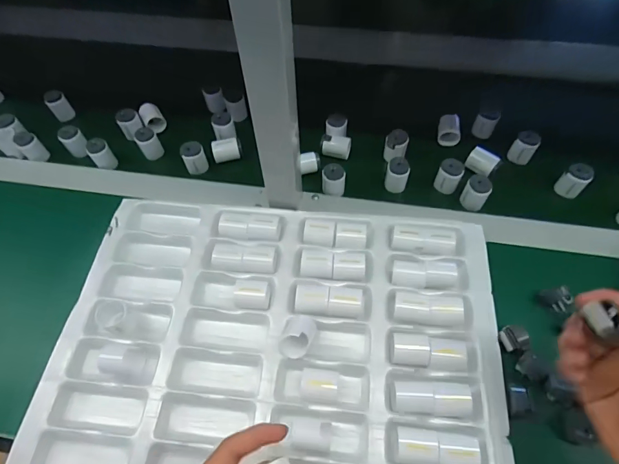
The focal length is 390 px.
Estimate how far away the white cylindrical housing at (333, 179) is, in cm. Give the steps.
Edge pixels: (333, 162), (333, 195)
Real span ~ 4.4 cm
Span in pixels = 195 - 162 = 33 px
Depth = focal length * real span / span in pixels = 390 * 4.4 / 33 = 52.0 cm
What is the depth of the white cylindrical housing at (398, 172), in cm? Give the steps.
Edge pixels: (401, 156), (394, 193)
Real span ~ 5.0 cm
Span in pixels = sqrt((401 - 394)**2 + (193 - 156)**2) = 38 px
Depth = focal length * real span / span in pixels = 390 * 5.0 / 38 = 51.3 cm
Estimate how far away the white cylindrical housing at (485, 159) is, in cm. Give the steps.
Edge pixels: (469, 153), (495, 169)
Real span ~ 4.1 cm
Span in pixels = sqrt((495 - 469)**2 + (169 - 153)**2) = 31 px
Depth = focal length * real span / span in pixels = 390 * 4.1 / 31 = 51.6 cm
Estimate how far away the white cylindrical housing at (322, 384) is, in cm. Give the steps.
Edge pixels: (300, 384), (339, 384)
Real span ~ 3.9 cm
Span in pixels = 339 - 300 = 39 px
Depth = focal length * real span / span in pixels = 390 * 3.9 / 39 = 39.0 cm
